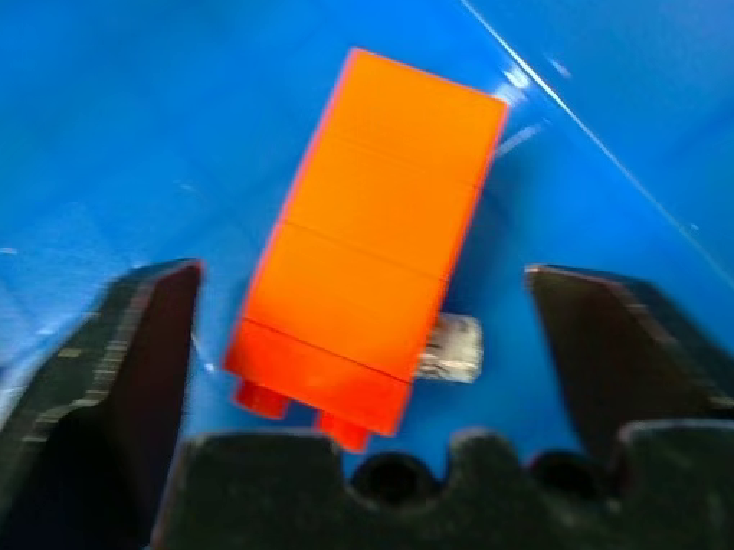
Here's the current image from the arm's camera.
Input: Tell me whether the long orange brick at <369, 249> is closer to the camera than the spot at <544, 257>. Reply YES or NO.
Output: YES
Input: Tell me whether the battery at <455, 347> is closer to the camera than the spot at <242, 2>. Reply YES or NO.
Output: YES
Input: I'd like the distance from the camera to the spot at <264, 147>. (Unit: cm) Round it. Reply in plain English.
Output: Measured from the camera, the spot at <264, 147> is 13 cm away.
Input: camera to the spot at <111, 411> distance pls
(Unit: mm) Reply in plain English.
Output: The spot at <111, 411> sits 60 mm from the camera.
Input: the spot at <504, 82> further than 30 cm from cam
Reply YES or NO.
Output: NO
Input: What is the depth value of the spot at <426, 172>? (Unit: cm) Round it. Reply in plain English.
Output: Seen from the camera, the spot at <426, 172> lies at a depth of 11 cm.
